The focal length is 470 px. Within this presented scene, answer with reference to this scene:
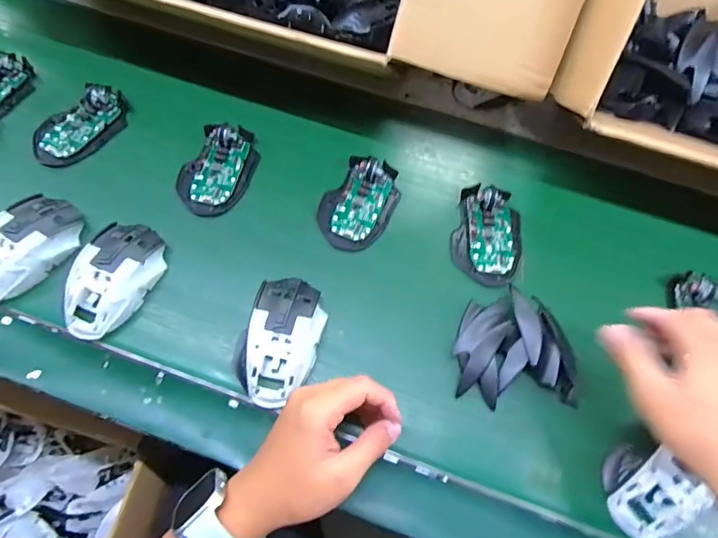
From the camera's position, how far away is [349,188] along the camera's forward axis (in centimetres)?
51.2

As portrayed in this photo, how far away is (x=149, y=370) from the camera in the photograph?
42.1cm

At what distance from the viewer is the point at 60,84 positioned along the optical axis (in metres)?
0.593

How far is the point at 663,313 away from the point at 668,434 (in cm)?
10.1

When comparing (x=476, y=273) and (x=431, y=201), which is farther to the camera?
(x=431, y=201)

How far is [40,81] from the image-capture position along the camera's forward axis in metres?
0.565

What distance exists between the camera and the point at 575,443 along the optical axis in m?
0.429

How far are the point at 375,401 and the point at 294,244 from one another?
34.7 cm

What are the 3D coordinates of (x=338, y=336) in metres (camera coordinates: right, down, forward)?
(-0.020, 0.065, 0.460)

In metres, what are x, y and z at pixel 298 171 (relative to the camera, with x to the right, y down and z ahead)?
(-0.080, -0.132, 0.631)

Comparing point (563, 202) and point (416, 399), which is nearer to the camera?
point (416, 399)

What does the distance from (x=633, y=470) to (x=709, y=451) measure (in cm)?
9.5

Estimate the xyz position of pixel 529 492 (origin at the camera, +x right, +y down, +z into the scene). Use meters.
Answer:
(0.150, 0.196, 0.422)

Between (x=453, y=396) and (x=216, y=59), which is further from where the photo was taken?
(x=216, y=59)

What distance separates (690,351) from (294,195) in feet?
1.555

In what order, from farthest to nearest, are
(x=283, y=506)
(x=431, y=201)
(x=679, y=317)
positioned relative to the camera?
(x=431, y=201) > (x=679, y=317) > (x=283, y=506)

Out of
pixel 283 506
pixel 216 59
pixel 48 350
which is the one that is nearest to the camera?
pixel 283 506

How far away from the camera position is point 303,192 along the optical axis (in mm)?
649

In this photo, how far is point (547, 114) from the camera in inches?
23.30

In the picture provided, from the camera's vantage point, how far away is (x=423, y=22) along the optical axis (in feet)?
1.408

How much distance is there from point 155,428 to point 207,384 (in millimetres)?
54

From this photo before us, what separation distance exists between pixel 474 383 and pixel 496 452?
0.064 metres

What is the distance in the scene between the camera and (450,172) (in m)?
0.541
